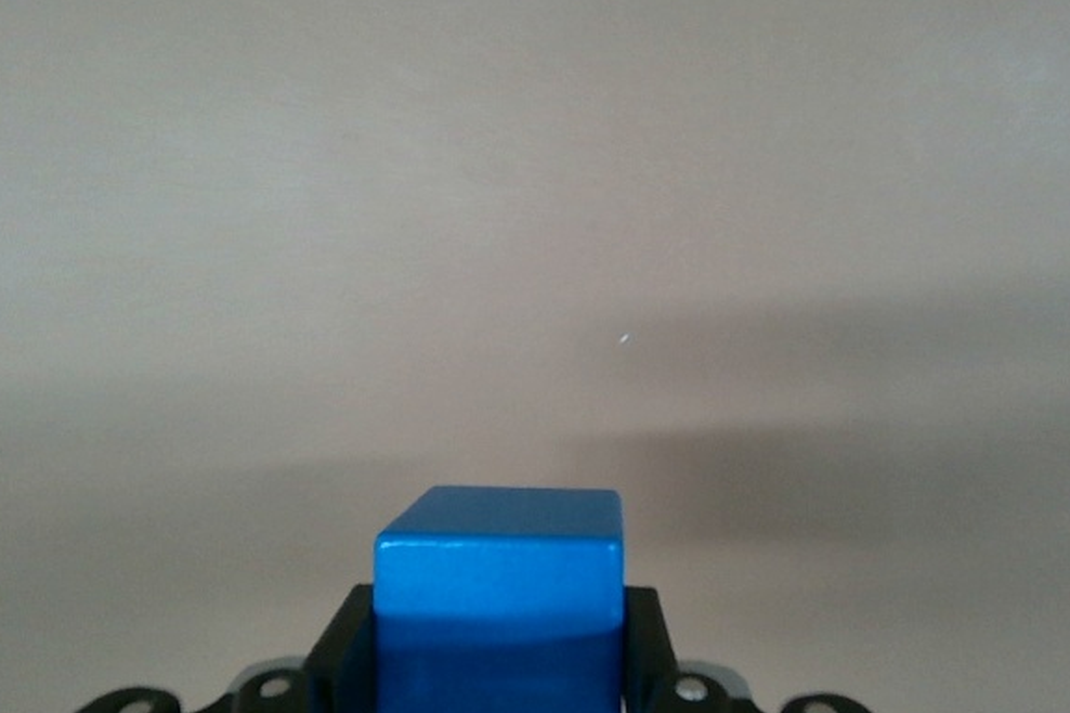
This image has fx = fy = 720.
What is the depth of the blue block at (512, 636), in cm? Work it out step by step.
Physical size ≈ 4.8 cm
Edges: (375, 633), (622, 640)
Apparent size = √((622 - 375)² + (640 - 633)²) = 247 px
Distance = focal length · physical size / apparent size = 720 · 4.8 / 247 = 14.0 cm
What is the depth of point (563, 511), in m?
0.16
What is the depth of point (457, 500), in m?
0.17
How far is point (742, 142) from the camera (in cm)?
28.6
